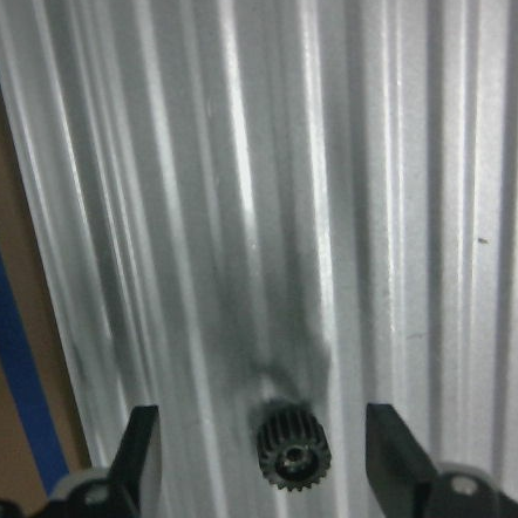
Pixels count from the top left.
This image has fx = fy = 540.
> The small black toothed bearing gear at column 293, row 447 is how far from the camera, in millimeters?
161 mm
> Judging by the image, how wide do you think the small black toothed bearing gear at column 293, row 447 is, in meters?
0.020 m
